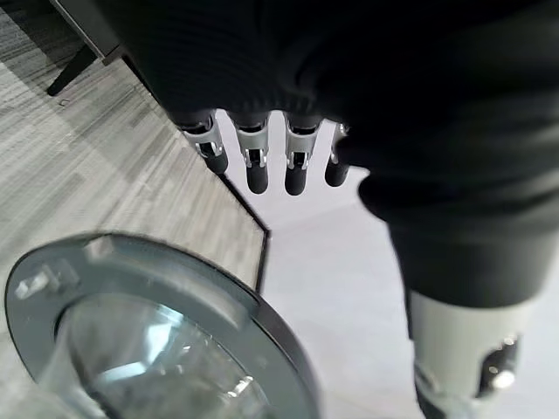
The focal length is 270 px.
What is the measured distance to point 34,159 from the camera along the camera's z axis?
2.170 feet

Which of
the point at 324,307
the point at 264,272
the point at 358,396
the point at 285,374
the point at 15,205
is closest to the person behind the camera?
the point at 285,374

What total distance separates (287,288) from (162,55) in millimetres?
1214

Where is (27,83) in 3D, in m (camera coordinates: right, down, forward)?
(-0.660, -0.363, 0.692)

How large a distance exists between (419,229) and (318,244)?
4.115 ft

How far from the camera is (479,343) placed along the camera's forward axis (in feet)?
0.25

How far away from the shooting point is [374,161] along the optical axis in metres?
0.07

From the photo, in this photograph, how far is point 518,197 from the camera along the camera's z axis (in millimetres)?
55

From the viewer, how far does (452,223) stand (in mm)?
60

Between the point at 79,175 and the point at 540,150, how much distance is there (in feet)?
3.06

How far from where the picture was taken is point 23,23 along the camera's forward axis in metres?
0.71

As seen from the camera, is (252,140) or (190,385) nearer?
(252,140)

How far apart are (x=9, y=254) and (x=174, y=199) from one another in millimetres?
516

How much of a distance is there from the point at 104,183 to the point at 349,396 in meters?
1.00

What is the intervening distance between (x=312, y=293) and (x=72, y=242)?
1.03 metres

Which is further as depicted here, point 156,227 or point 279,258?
point 279,258

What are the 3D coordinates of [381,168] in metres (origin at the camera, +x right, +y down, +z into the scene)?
(0.023, -0.013, 0.065)

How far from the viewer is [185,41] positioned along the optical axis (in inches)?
2.17

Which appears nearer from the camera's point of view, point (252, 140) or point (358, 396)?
point (252, 140)

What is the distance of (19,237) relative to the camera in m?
0.59

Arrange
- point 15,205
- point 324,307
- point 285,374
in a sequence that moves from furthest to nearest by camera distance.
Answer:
point 324,307, point 15,205, point 285,374

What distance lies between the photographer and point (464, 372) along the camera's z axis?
84 millimetres

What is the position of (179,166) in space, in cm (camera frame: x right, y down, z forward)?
(-43.0, -23.9, 111.2)
